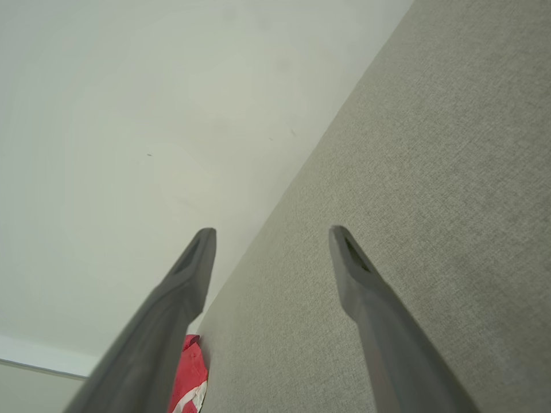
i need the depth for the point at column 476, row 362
123 millimeters
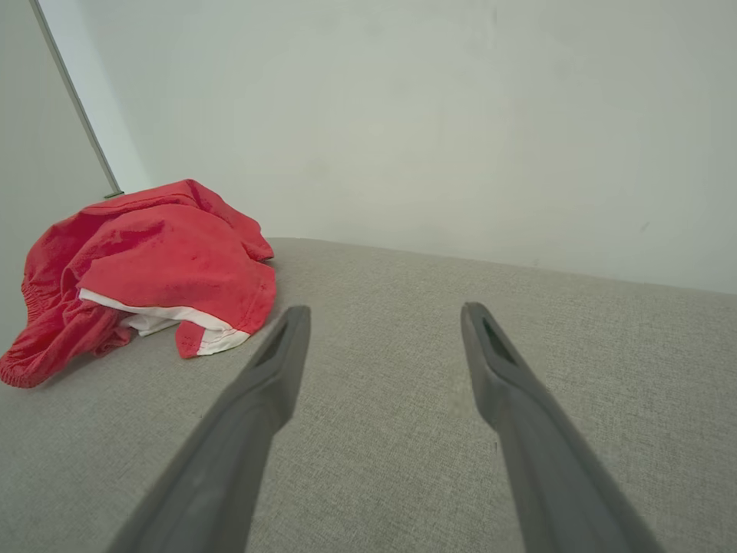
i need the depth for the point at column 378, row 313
328 millimeters
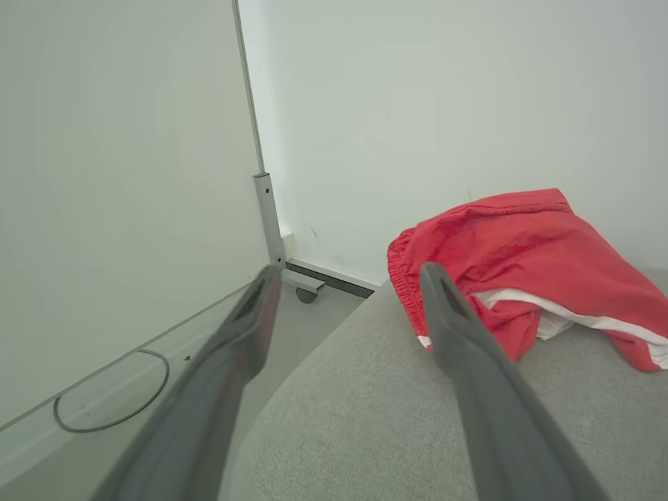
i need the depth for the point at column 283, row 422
295 millimeters
